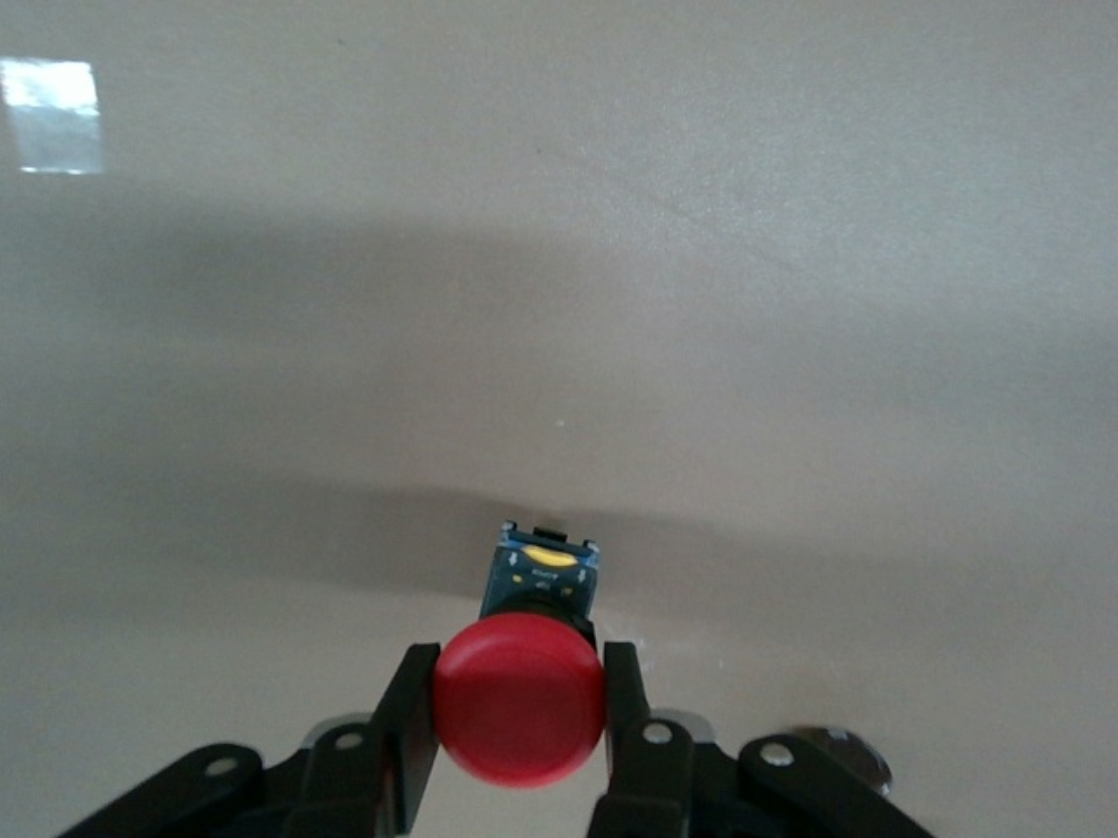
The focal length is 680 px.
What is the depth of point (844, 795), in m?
0.098
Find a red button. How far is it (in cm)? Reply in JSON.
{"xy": [517, 680], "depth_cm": 13.9}
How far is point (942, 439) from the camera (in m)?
0.228
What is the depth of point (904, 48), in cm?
19.4
